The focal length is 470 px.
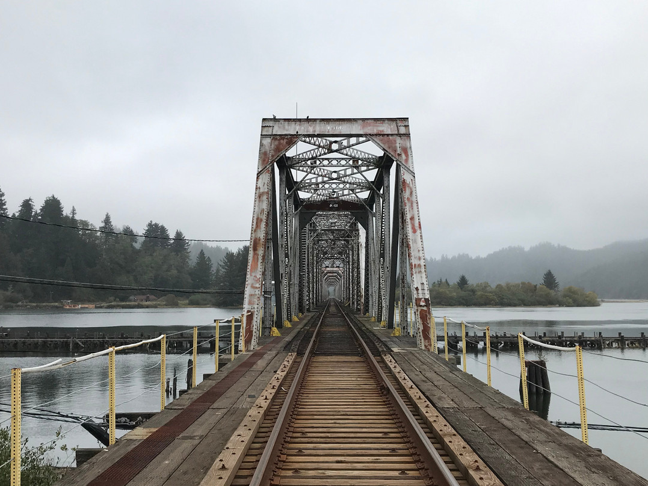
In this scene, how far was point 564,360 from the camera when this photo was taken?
37.8 m

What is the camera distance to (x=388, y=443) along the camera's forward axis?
5.19 metres

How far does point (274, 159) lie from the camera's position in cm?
1452

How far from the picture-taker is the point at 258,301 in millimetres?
12806

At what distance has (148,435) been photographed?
204 inches

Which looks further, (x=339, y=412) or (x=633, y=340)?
(x=633, y=340)

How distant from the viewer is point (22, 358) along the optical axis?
36.6m

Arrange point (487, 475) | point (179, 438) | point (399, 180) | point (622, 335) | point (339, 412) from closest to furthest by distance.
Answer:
1. point (487, 475)
2. point (179, 438)
3. point (339, 412)
4. point (399, 180)
5. point (622, 335)

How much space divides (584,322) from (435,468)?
7518cm

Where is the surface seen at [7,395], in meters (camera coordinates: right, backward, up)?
(-16.85, -24.98, -8.12)

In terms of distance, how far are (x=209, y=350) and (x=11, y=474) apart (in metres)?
34.8

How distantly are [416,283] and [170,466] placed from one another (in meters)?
9.60

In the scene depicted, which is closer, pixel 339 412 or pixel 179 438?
pixel 179 438

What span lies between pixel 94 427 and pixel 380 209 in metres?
15.3

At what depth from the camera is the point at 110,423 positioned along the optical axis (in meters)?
5.38

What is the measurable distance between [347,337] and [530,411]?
11396mm

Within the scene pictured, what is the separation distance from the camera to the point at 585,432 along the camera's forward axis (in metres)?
5.35

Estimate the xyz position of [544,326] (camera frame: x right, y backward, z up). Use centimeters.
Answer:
(2769, -5883, -1045)

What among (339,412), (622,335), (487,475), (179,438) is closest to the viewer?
(487,475)

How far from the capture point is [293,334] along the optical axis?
682 inches

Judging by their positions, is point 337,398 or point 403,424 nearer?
point 403,424

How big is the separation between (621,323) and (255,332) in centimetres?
7179

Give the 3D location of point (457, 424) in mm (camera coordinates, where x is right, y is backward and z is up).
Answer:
(1554, -5456, -2117)
